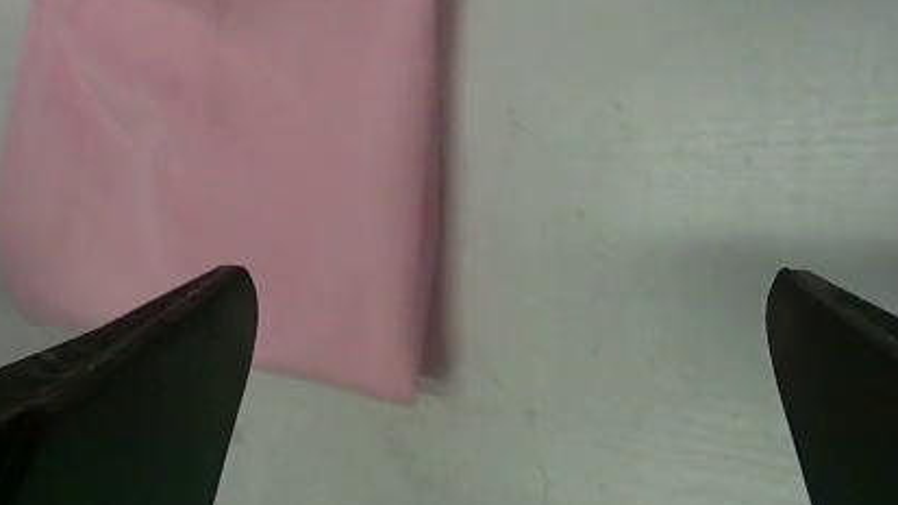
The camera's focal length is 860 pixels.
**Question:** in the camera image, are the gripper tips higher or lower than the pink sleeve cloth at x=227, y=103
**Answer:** Lower

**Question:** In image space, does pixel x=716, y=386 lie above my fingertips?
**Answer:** No

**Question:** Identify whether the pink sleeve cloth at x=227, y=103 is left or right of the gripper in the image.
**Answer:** Left

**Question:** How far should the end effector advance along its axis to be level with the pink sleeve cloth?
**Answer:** 158 mm

